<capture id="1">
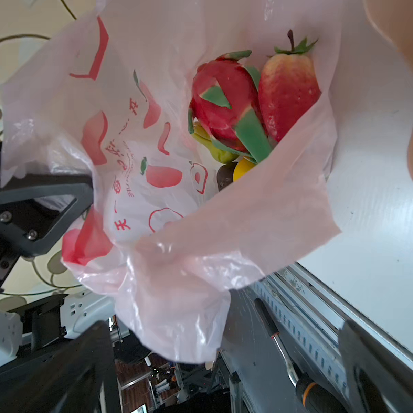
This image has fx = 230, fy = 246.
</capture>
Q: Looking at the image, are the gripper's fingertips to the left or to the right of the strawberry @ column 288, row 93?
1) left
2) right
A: 1
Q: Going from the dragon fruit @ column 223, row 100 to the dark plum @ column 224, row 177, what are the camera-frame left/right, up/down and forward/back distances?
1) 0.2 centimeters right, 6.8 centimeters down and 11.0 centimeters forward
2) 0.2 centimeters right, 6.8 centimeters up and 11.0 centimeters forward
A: 1
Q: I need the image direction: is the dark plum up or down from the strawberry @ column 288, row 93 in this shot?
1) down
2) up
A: 1
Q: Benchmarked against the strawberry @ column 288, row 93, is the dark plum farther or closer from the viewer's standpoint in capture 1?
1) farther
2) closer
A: 1
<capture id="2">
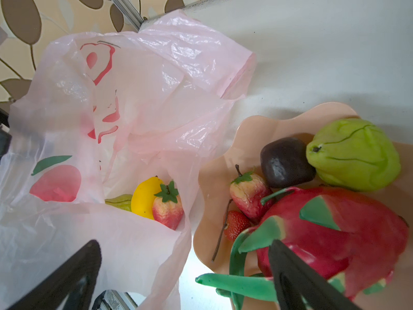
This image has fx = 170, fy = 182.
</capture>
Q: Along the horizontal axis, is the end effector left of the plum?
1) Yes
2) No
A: 1
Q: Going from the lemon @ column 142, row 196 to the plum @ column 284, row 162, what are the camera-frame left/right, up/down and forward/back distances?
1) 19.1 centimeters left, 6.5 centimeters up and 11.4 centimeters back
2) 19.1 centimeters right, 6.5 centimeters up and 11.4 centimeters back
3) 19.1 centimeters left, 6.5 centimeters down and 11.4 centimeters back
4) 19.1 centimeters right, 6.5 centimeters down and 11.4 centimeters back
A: 2
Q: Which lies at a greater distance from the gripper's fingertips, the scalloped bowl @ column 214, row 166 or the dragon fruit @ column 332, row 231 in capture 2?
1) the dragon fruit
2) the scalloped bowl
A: 2
